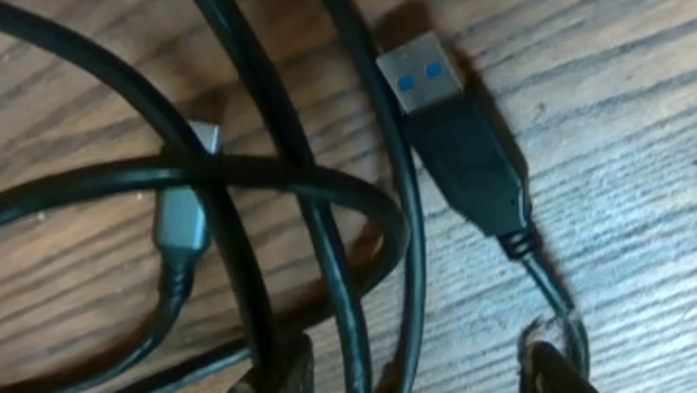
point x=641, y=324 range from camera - 140 millimetres
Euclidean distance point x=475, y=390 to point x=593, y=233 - 50 millimetres
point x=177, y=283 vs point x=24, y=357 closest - point x=177, y=283
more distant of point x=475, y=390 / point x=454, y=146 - point x=475, y=390
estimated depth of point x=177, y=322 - 150 millimetres
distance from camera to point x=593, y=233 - 129 millimetres
